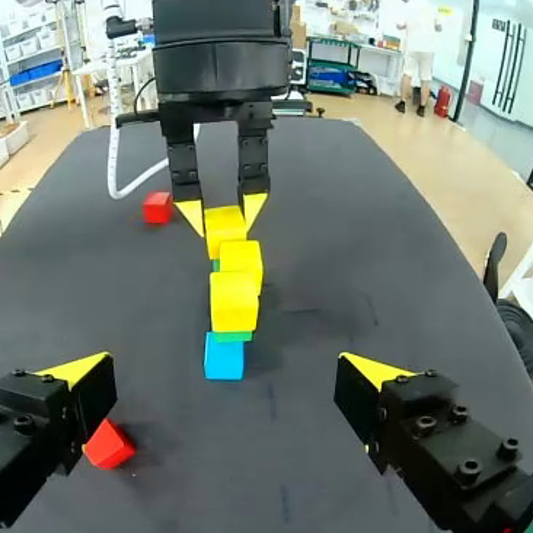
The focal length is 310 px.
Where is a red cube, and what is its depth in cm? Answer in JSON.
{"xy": [108, 446], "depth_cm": 16.9}
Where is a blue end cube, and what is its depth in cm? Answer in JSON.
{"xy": [223, 356], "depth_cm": 22.9}
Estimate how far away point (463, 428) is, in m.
0.05
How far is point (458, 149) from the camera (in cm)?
251.1
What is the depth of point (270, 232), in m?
0.38
